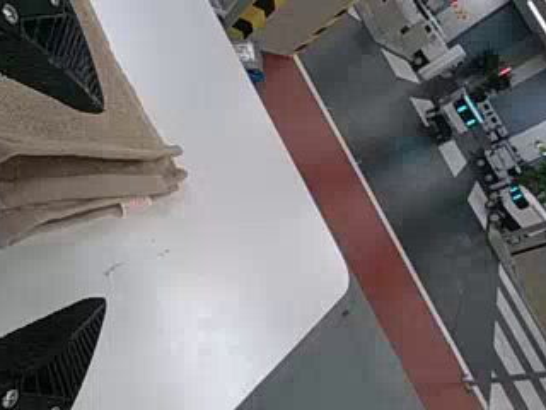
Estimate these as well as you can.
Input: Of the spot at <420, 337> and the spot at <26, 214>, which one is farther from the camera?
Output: It would be the spot at <420, 337>.
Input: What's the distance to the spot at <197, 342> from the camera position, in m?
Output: About 0.29 meters.
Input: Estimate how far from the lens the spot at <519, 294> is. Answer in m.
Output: 5.55 meters or so.
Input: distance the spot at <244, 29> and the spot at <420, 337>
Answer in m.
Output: Straight line: 2.35 meters.
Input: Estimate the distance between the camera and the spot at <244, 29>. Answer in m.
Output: Somewhere near 2.28 meters.
